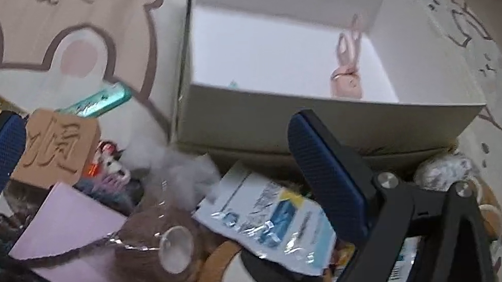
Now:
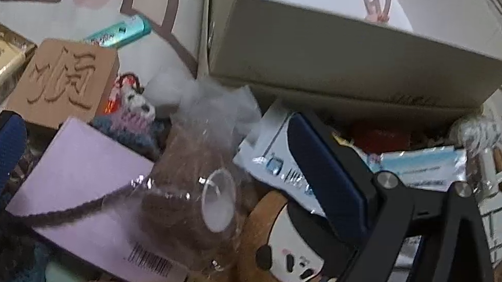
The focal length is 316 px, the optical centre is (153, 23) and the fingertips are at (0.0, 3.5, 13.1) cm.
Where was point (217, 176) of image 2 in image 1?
[171, 233]
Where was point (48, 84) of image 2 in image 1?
[39, 150]
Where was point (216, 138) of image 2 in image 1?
[177, 199]
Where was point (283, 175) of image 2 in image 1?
[238, 227]
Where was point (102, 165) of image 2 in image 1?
[85, 219]
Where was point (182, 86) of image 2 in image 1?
[153, 151]
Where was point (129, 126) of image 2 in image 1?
[108, 187]
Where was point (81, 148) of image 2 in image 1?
[68, 206]
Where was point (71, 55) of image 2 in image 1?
[59, 125]
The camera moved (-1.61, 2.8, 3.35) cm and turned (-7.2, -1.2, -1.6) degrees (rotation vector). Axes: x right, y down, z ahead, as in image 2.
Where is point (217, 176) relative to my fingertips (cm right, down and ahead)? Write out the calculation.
Match in image 1: (171, 233)
Lens distortion: too large to triangulate
Depth by eye ≈ 12.1 cm
Right of the camera ≈ 2.7 cm
Down from the camera ≈ 6.5 cm
Offset = (right, down, depth) − fingertips = (2.7, 6.5, 12.1) − (0.0, 3.5, 13.1) = (2.7, 3.0, -1.0) cm
Would the fingertips close on that exact spot? no
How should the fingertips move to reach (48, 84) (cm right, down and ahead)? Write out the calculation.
Match in image 1: (39, 150)
Lens distortion: too large to triangulate
Depth by eye ≈ 20.2 cm
Right of the camera ≈ -7.1 cm
Down from the camera ≈ 4.1 cm
Offset = (right, down, depth) − fingertips = (-7.1, 4.1, 20.2) − (0.0, 3.5, 13.1) = (-7.1, 0.6, 7.1) cm
Would the fingertips close on that exact spot? no
